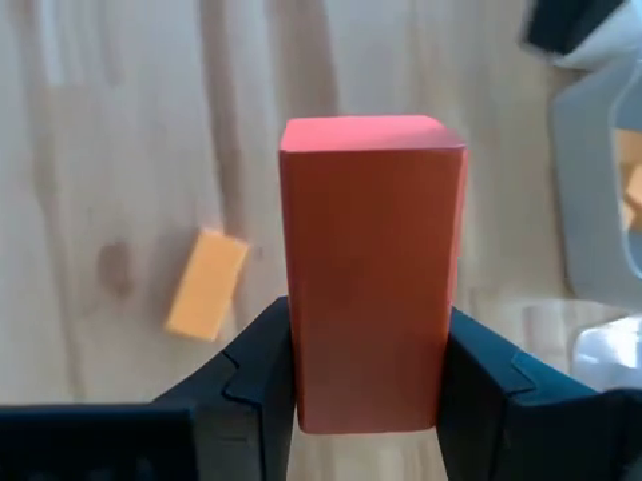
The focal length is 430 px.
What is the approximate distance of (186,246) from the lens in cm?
26.3

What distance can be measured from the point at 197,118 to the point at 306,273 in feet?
0.73

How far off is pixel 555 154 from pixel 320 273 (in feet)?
1.17

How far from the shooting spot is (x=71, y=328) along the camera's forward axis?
0.787 feet

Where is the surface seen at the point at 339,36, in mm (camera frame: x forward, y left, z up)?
(303, -12, 142)

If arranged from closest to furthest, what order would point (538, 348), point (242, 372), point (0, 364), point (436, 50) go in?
point (242, 372) → point (0, 364) → point (436, 50) → point (538, 348)

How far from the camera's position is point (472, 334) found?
0.08m

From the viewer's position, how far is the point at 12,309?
231mm

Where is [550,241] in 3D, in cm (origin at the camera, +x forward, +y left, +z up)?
(36.2, -19.1, -0.1)

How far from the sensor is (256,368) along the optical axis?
69 millimetres

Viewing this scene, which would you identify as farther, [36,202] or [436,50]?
[436,50]

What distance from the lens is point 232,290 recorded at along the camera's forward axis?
0.846 ft

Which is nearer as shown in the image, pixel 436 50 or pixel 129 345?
pixel 129 345

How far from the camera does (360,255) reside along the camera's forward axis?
73 mm

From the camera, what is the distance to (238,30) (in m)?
0.28

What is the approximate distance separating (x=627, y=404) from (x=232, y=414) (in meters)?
0.04

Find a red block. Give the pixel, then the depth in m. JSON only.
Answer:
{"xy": [368, 267], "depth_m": 0.074}

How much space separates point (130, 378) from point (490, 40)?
35.9 centimetres
